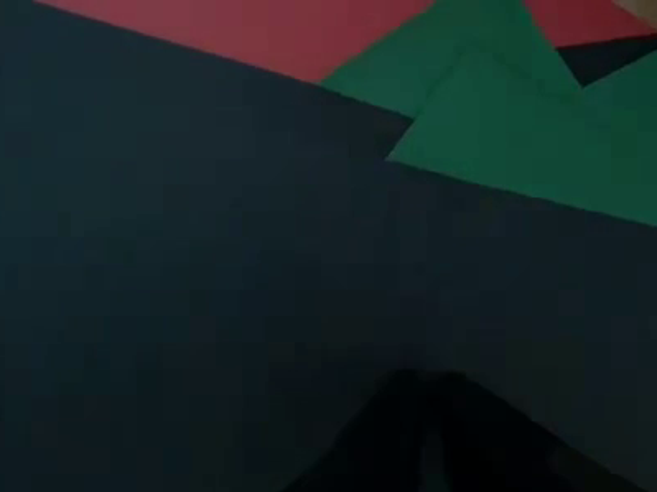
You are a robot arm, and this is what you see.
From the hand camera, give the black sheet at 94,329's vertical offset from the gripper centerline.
1.3 centimetres up
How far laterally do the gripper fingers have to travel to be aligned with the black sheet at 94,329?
6.7 centimetres to the left
